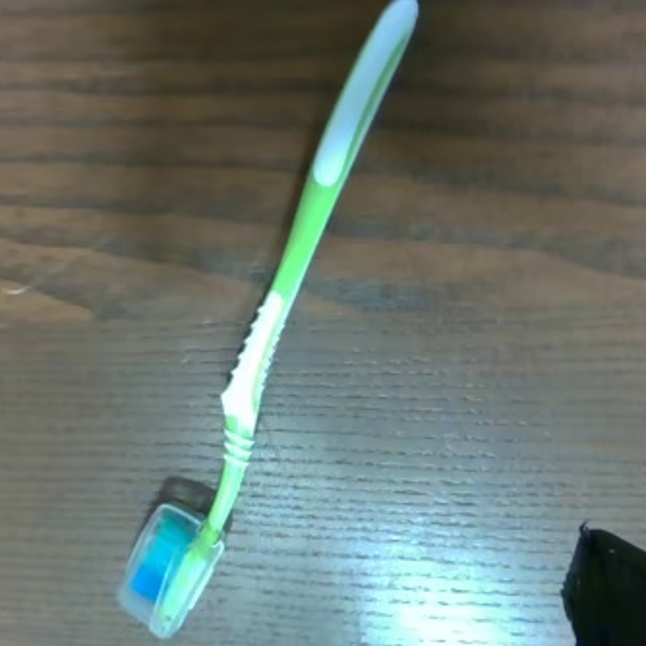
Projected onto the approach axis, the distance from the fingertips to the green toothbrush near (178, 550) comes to 0.068m.
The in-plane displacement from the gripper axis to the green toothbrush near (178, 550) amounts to 0.022m left and 0.063m down.
